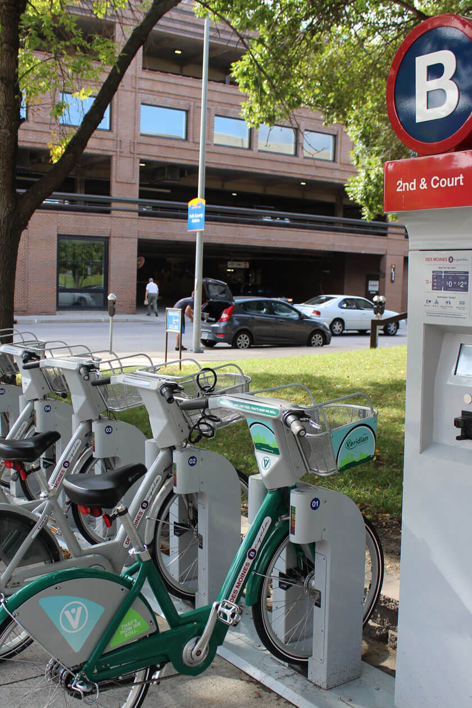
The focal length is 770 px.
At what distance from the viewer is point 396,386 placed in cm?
1070

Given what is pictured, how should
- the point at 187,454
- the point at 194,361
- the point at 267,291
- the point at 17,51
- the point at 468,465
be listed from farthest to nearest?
the point at 267,291, the point at 17,51, the point at 194,361, the point at 187,454, the point at 468,465

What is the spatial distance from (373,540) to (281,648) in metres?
0.70

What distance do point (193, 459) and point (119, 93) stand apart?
31.0m

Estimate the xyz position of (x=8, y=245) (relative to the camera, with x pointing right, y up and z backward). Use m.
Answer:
(-2.36, 1.11, -7.91)

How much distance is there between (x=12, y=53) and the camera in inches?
300

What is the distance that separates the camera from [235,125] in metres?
36.6

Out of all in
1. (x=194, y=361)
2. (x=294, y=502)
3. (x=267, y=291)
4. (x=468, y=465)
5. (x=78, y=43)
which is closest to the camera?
(x=468, y=465)

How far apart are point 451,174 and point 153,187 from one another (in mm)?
38339

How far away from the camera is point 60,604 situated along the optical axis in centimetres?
267

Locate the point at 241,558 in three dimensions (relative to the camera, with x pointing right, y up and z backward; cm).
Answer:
(2, -83, -308)

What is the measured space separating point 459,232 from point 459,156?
0.26m

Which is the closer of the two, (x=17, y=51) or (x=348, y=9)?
(x=17, y=51)

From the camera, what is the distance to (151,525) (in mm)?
3631

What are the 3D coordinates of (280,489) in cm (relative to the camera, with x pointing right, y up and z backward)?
(19, -57, -321)

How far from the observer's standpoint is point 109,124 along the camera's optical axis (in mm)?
32300

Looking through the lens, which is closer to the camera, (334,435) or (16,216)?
(334,435)

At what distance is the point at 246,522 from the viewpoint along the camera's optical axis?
5605 millimetres

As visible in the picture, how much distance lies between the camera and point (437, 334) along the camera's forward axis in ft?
9.08

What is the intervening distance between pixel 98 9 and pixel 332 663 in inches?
364

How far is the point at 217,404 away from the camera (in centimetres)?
333

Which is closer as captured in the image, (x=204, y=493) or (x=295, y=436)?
(x=295, y=436)

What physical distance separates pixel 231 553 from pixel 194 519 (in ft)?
1.05
